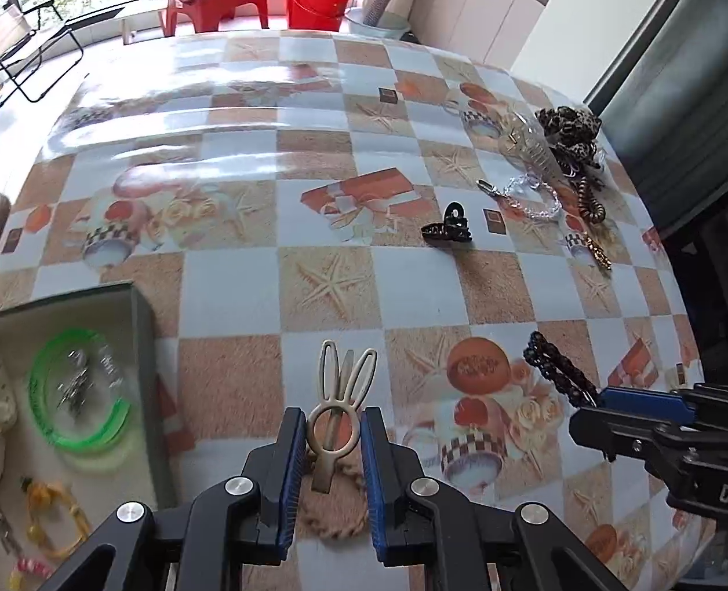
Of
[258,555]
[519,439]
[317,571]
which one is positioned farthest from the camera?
[519,439]

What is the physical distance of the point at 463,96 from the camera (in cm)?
38.2

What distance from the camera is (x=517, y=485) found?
0.692 ft

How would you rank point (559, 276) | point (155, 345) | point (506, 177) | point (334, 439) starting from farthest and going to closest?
point (506, 177) > point (559, 276) > point (155, 345) > point (334, 439)

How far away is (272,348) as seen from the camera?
0.216 m

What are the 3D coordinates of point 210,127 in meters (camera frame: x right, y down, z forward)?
(-0.138, -0.160, 0.283)

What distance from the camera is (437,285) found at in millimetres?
261

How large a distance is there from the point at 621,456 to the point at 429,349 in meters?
0.220

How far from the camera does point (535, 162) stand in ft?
1.186

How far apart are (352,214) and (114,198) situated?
0.650ft

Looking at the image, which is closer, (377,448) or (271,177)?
(377,448)

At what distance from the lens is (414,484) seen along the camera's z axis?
0.075 meters

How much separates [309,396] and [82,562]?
0.174 m

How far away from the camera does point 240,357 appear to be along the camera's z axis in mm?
209

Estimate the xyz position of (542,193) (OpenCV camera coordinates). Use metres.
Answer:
(0.195, -0.113, 0.344)

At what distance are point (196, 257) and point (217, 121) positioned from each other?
15.0 centimetres

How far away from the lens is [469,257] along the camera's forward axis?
280mm

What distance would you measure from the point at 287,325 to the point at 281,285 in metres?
0.029

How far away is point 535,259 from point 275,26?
182.5 cm

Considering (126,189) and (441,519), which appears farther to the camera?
(126,189)

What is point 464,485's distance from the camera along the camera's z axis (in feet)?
0.669

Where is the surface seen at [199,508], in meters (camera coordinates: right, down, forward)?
(-0.034, 0.045, 0.060)
